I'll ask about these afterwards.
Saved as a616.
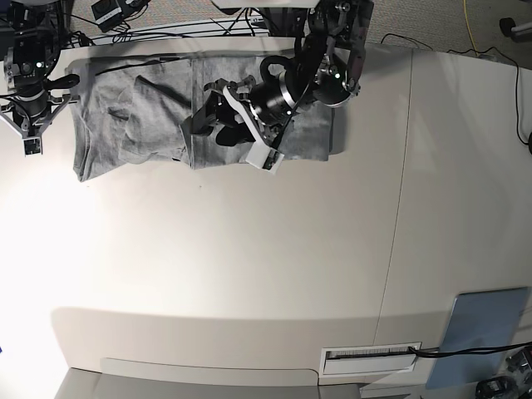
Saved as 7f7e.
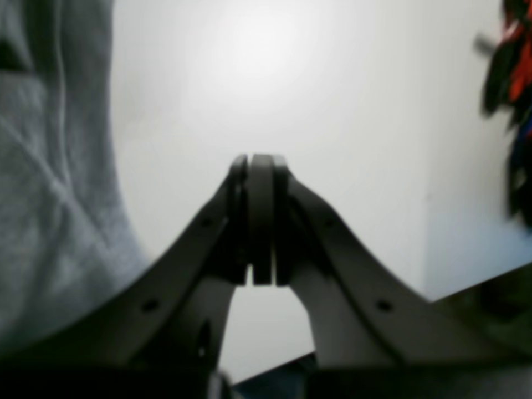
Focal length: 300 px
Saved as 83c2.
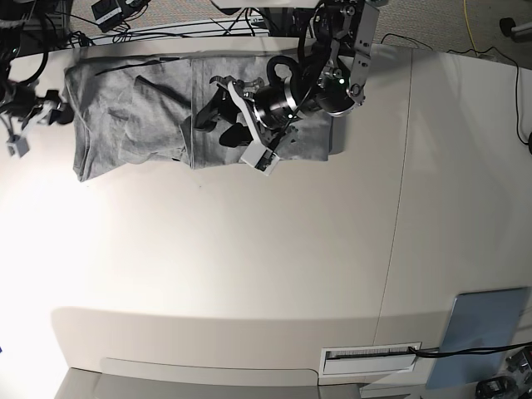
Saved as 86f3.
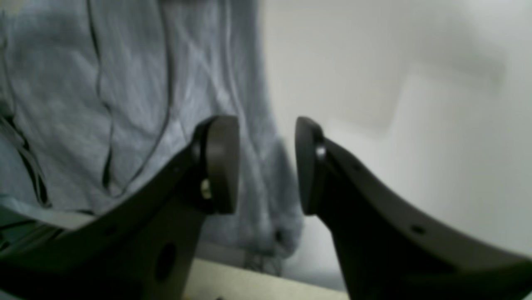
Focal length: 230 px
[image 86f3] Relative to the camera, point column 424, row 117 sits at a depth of 11.5 cm.
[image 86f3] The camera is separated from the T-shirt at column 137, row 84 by 14.5 cm.
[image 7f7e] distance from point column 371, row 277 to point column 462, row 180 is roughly 37.4 cm
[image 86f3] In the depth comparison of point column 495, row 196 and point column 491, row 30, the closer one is point column 491, row 30.
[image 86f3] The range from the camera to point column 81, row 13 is 13.8 cm.
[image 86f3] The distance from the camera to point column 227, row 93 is 13.7 cm.
